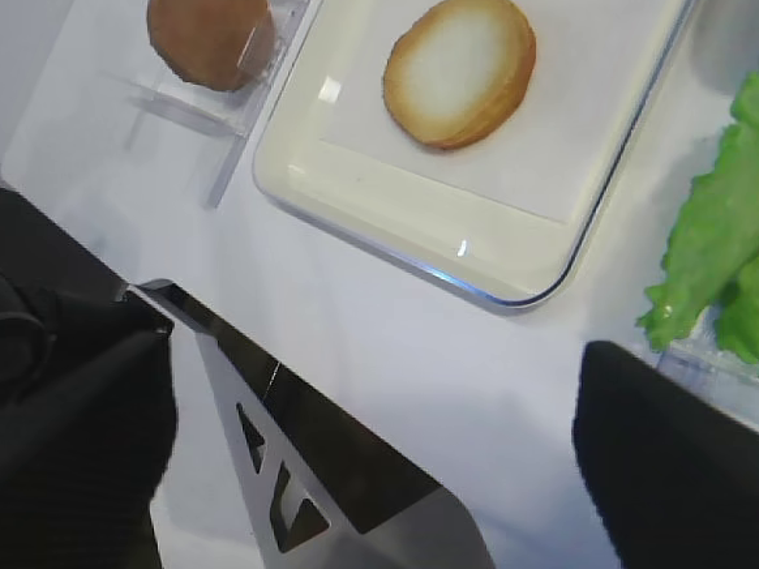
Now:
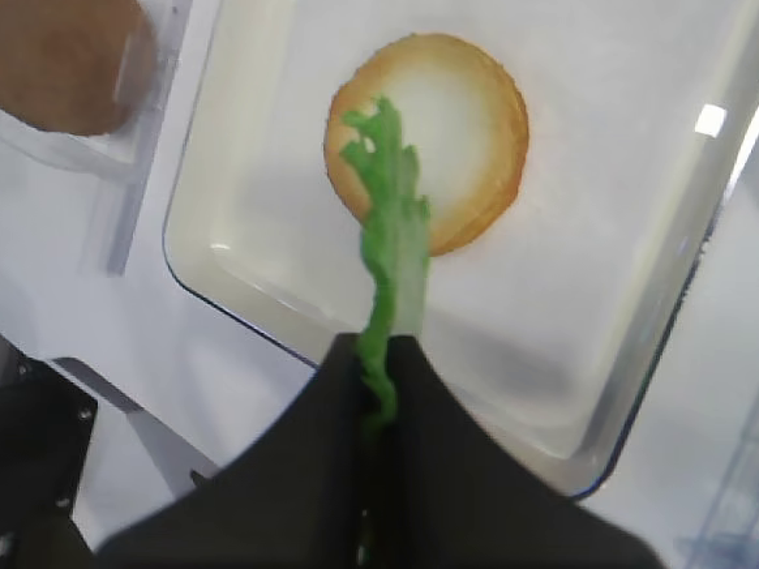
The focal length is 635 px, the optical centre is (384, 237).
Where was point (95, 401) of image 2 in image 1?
[172, 321]
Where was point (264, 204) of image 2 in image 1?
[334, 137]
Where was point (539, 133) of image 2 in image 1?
[541, 55]
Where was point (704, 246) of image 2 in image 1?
[656, 116]
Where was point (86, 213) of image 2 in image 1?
[199, 165]
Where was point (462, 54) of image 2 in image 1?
[488, 0]
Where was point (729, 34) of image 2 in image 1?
out of view
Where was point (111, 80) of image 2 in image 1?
[239, 50]
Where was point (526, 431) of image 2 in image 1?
[514, 276]
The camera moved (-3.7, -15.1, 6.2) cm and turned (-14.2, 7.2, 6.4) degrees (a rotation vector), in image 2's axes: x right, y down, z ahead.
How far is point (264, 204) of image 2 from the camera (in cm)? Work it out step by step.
In image 1: (334, 137)
Lens distortion: small
With the camera's turn undone = (334, 137) rotated by (14.2, -7.2, -6.4) degrees = (224, -26)
Shift in y = -26 - 204 = -230 px
Pixels from centre = -26 - 237 = -263 px
Depth = (focal length * move down - pixels from centre * move ahead) / shift = (635 * (-15.1) - (-263) * 6.2) / (-230) = (-9588.5 - (-1630.6)) / (-230) = -7957.9 / (-230) = 34.6 cm
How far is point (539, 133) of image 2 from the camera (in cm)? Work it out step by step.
In image 1: (541, 55)
Lens distortion: small
With the camera's turn undone = (541, 55) rotated by (14.2, -7.2, -6.4) degrees = (439, -140)
Shift in y = -140 - 133 = -273 px
Pixels from centre = -140 - 237 = -377 px
Depth = (focal length * move down - pixels from centre * move ahead) / shift = (635 * (-15.1) - (-377) * 6.2) / (-273) = (-9588.5 - (-2337.4)) / (-273) = -7251.1 / (-273) = 26.6 cm
